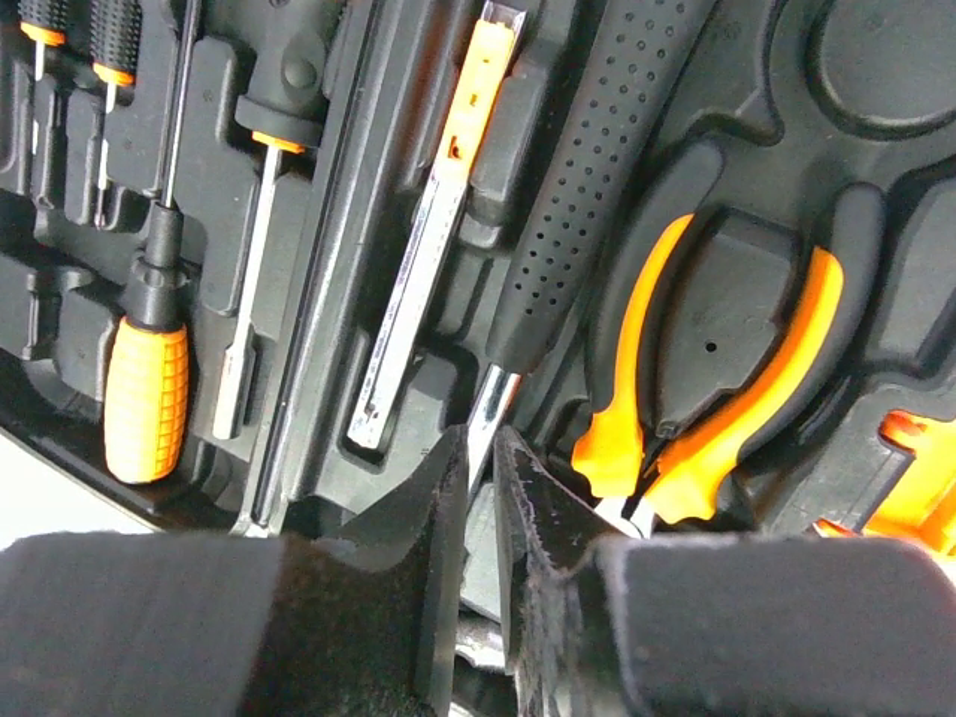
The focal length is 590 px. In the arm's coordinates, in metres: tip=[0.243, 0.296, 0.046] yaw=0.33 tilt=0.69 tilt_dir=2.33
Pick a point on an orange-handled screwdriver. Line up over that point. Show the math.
Orange-handled screwdriver: at (147, 396)
Going straight down, the gripper lands at: (505, 411)
Error right in the image ≈ -0.130 m
Error up in the image ≈ -0.005 m (as if seen from straight overhead; perspective puts the point's pixel above the landing spot)
Image right, in the arm's axes = (cos(yaw), sin(yaw)) = (cos(0.33), sin(0.33)) = (0.946, 0.324)
Image up, in the arm's axes = (-sin(yaw), cos(yaw)) = (-0.324, 0.946)
Move = error right × image right + error up × image up = -0.130 × (0.946, 0.324) + (-0.005) × (-0.324, 0.946) = (-0.121, -0.047) m
New position = tip + move = (0.243, 0.296) + (-0.121, -0.047) = (0.122, 0.249) m
Distance to move = √((-0.121)² + (-0.047)²) = 0.130 m
Lined up before the move (within 0.02 m)? 0.130 ≥ 0.02, so no
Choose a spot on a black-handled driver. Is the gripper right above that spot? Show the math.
Black-handled driver: at (595, 179)
Going straight down, the gripper lands at: (505, 411)
Error right in the image ≈ 0.025 m
Error up in the image ≈ 0.063 m
Image right, in the arm's axes = (cos(yaw), sin(yaw)) = (cos(0.33), sin(0.33)) = (0.946, 0.324)
Image up, in the arm's axes = (-sin(yaw), cos(yaw)) = (-0.324, 0.946)
Move = error right × image right + error up × image up = 0.025 × (0.946, 0.324) + 0.063 × (-0.324, 0.946) = (0.003, 0.068) m
New position = tip + move = (0.243, 0.296) + (0.003, 0.068) = (0.246, 0.364) m
Distance to move = √(0.003² + 0.068²) = 0.068 m
Lined up (within 0.02 m)? 0.068 ≥ 0.02, so no
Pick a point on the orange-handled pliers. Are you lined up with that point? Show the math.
Orange-handled pliers: at (605, 445)
Going straight down, the gripper lands at: (505, 411)
Error right in the image ≈ 0.029 m
Error up in the image ≈ -0.005 m
Image right, in the arm's axes = (cos(yaw), sin(yaw)) = (cos(0.33), sin(0.33)) = (0.946, 0.324)
Image up, in the arm's axes = (-sin(yaw), cos(yaw)) = (-0.324, 0.946)
Move = error right × image right + error up × image up = 0.029 × (0.946, 0.324) + (-0.005) × (-0.324, 0.946) = (0.029, 0.005) m
New position = tip + move = (0.243, 0.296) + (0.029, 0.005) = (0.272, 0.301) m
Distance to move = √(0.029² + 0.005²) = 0.029 m
Lined up (within 0.02 m)? 0.029 ≥ 0.02, so no
